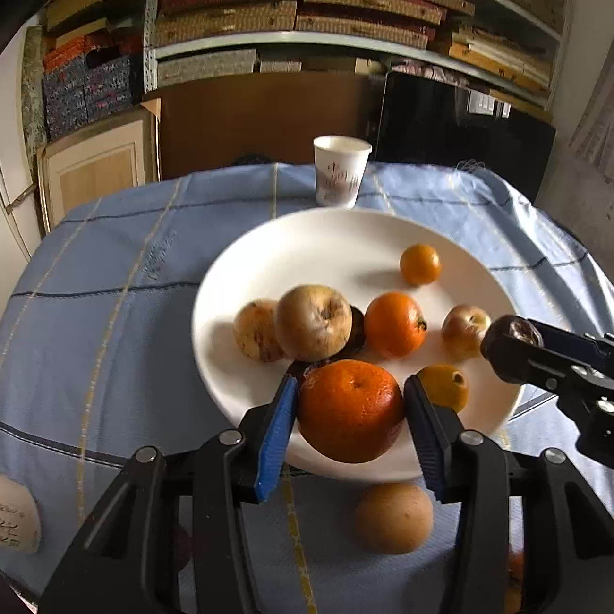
What would you say the width of the small orange is?
(a) 3.8 centimetres
(b) 2.2 centimetres
(a) 3.8 centimetres
Which one is less deep in the scene, the yellow fruit seen at [444, 386] or the white plate?
(a) the white plate
(b) the yellow fruit
(b) the yellow fruit
Camera-to-small orange range?
(a) 24.7 centimetres
(b) 15.5 centimetres
(a) 24.7 centimetres
What distance is there between the tan round fruit seen at [394, 517] and the paper cup seen at [341, 170]?
(a) 15.5 centimetres
(b) 33.6 centimetres
(b) 33.6 centimetres
How much distance separates the camera from the tan round fruit seen at [394, 517]?
(a) 11.6 centimetres
(b) 78.5 centimetres
(c) 22.0 centimetres
(d) 41.6 centimetres
(a) 11.6 centimetres
